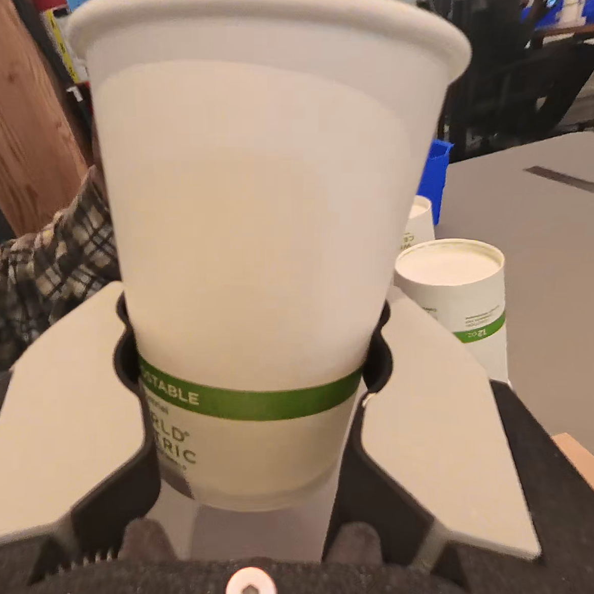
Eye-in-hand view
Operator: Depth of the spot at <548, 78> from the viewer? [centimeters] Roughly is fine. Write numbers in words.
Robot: two hundred thirty-two centimetres
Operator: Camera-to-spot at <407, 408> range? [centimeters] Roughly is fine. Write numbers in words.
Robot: eight centimetres
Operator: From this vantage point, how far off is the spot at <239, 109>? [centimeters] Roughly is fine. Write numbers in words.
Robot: seven centimetres
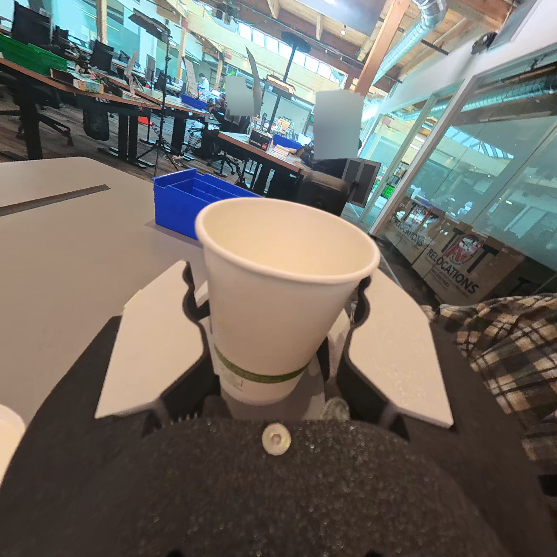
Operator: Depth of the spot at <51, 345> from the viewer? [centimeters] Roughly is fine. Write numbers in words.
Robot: twenty-six centimetres
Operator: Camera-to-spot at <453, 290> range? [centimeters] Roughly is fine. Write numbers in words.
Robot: two hundred thirty-eight centimetres
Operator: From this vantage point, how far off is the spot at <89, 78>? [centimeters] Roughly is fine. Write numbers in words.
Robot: two hundred nine centimetres
